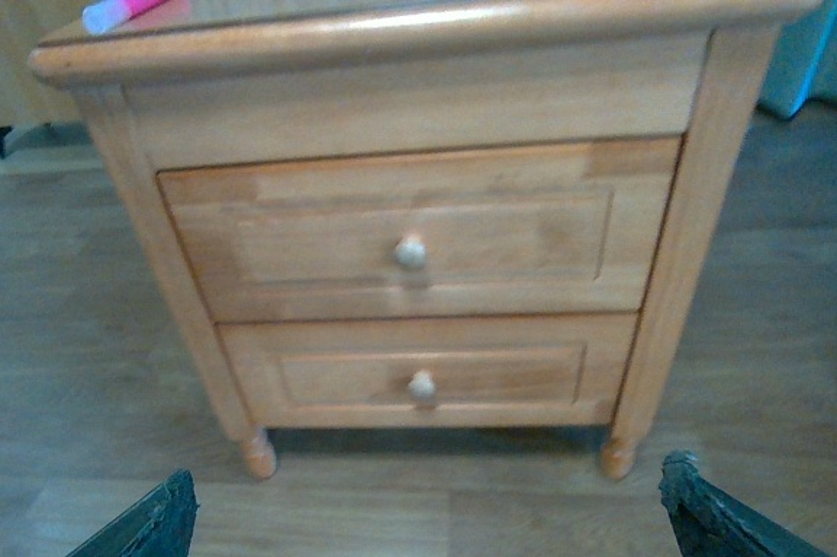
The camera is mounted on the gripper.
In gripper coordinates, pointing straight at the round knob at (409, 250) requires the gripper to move down.
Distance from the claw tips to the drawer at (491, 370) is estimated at 17.7 inches.
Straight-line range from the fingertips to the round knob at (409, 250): 13.9 inches.
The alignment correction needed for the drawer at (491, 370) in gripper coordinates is 3.9 inches to the right and 8.3 inches down.
